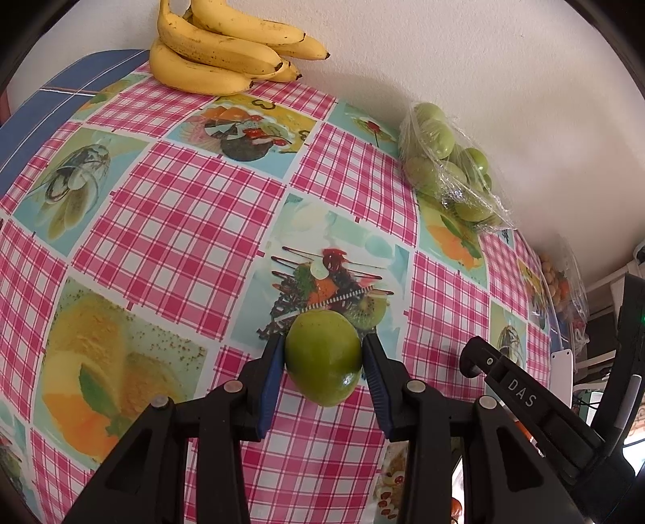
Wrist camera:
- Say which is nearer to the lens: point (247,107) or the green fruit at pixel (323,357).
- Should be the green fruit at pixel (323,357).
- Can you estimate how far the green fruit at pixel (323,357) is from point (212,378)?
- Looks like 0.068 m.
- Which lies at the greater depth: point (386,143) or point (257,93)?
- Probably point (386,143).
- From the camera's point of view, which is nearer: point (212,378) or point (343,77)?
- It looks like point (212,378) is nearer.
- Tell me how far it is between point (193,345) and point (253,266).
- Just about 0.061 m.
